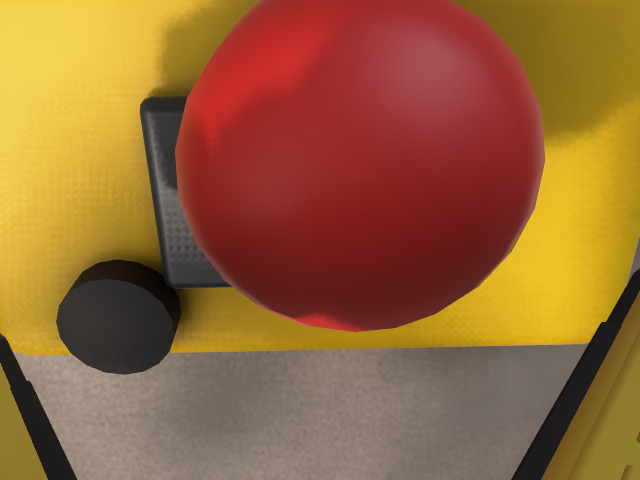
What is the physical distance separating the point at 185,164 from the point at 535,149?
0.207 feet

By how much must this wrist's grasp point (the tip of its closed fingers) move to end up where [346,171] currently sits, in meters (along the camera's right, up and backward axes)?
(0.005, 0.034, 0.020)

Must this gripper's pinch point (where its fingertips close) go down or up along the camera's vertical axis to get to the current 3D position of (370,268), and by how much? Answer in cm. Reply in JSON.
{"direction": "up", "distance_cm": 1.8}

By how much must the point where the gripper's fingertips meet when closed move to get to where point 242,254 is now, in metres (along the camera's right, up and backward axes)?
(-0.014, 0.020, 0.008)

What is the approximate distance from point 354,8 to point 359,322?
5.6cm

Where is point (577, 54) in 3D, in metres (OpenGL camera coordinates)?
(0.070, 0.050, -0.163)

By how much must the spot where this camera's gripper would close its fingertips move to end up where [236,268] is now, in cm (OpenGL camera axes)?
(-1.5, 1.8, 0.6)

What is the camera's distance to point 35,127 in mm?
169

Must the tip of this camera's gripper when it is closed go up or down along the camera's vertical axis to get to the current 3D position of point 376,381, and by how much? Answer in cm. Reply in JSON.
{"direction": "down", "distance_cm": 4.1}

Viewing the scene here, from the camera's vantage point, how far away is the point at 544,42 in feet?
0.529

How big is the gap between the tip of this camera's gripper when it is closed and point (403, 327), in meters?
0.091

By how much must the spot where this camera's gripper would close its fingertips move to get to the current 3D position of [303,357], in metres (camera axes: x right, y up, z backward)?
(-0.007, -0.029, -0.147)

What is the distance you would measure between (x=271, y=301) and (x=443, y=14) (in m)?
0.059

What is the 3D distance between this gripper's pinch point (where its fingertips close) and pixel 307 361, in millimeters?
151

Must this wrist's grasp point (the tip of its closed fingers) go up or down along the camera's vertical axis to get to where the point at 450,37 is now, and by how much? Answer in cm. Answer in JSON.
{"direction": "up", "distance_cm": 5.5}

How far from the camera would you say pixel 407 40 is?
0.304ft

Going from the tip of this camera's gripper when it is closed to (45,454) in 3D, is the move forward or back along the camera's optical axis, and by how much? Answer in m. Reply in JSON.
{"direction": "back", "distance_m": 0.034}

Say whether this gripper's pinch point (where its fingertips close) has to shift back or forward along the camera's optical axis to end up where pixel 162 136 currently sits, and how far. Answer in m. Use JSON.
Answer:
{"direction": "forward", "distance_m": 0.046}

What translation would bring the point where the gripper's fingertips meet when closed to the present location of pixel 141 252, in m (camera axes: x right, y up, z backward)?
(-0.056, 0.019, -0.071)

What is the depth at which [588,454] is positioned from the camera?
0.067 metres
